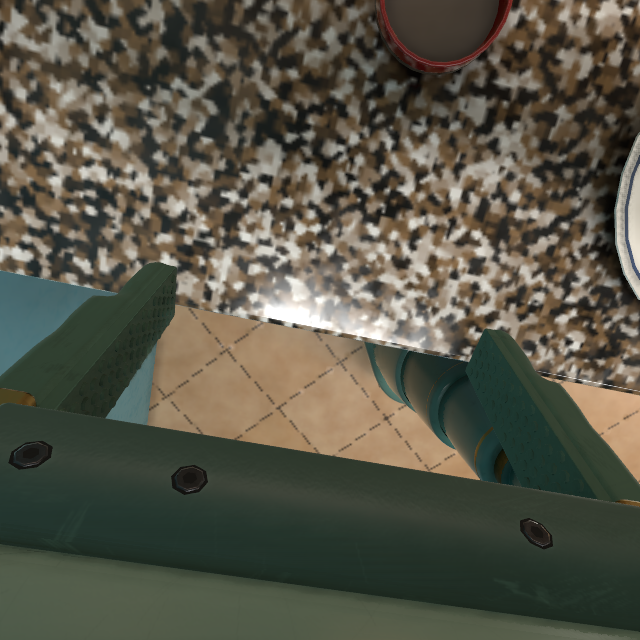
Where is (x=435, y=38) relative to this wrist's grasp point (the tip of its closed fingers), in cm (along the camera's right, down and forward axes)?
(7.2, -18.5, 12.2)

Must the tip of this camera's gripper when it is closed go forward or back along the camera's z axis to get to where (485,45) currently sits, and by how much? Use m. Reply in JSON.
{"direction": "forward", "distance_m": 0.112}

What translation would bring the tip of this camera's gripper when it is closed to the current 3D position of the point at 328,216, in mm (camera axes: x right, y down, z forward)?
(3, -78, 162)

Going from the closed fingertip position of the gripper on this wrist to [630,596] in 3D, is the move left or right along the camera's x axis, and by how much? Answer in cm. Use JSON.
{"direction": "right", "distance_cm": 3.8}

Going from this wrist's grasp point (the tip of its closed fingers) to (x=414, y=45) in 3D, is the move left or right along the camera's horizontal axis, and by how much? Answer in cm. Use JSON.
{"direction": "right", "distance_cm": 5.9}

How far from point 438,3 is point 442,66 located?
0.136 ft

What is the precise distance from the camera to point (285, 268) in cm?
32.4

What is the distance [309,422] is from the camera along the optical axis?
184.5 cm

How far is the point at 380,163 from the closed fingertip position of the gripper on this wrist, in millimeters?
196

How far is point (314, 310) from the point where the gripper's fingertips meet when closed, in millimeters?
181

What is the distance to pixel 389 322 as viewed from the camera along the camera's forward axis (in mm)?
338

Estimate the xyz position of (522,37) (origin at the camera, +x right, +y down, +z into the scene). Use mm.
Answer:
(139, -194, 288)

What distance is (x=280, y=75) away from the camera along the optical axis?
289mm

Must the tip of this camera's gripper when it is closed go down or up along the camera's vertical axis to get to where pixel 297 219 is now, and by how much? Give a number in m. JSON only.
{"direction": "up", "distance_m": 0.076}

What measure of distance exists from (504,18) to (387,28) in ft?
0.24

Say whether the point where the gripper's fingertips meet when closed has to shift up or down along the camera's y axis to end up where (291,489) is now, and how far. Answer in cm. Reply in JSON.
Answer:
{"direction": "down", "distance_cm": 2.3}

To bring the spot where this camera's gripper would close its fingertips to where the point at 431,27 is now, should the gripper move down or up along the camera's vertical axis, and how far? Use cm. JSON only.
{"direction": "up", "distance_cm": 19.1}

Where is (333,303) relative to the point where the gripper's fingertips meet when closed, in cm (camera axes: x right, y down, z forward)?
(0.7, -1.4, 18.0)

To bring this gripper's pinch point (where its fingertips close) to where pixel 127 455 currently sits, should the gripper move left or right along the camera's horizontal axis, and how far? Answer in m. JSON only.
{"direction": "left", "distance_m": 0.030}

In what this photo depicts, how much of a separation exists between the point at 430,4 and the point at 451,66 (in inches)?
1.67
